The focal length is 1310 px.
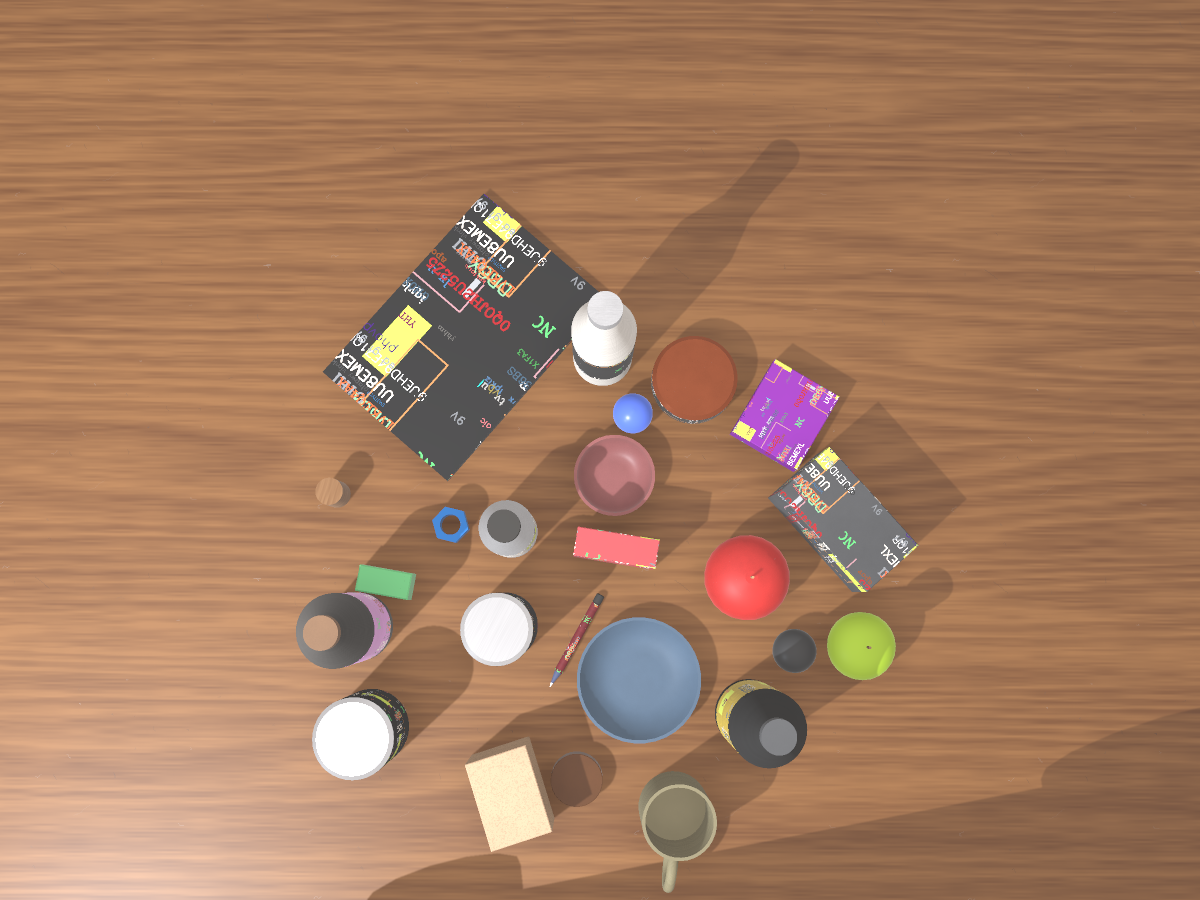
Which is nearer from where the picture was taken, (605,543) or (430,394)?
(605,543)

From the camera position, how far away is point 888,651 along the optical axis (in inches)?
49.21

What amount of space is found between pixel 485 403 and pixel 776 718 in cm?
43.8

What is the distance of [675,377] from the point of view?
129.6 centimetres

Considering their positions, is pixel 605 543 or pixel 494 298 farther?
pixel 494 298

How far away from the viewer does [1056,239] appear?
1350mm

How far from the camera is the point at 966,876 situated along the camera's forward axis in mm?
1281

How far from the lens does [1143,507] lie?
1321 mm

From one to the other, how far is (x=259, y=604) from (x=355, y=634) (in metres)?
0.195

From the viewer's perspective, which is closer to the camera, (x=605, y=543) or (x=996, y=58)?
(x=605, y=543)

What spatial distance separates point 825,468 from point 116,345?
722 millimetres

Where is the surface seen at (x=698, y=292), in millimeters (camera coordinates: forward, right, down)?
(1341, 101, -161)

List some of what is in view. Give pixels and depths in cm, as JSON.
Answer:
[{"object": "can", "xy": [360, 734], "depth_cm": 118.3}]

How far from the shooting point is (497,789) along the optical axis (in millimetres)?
1213

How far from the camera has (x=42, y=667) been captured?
1.295 meters

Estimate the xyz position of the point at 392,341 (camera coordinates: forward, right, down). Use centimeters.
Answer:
(132.3, -21.0, -11.0)

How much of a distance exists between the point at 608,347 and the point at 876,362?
1.052ft

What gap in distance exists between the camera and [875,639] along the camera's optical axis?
1246mm
